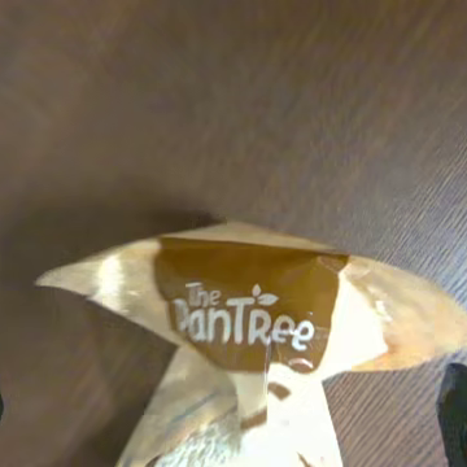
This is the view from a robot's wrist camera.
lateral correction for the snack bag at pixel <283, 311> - Right.
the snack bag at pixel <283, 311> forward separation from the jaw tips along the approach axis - 0.047 metres.
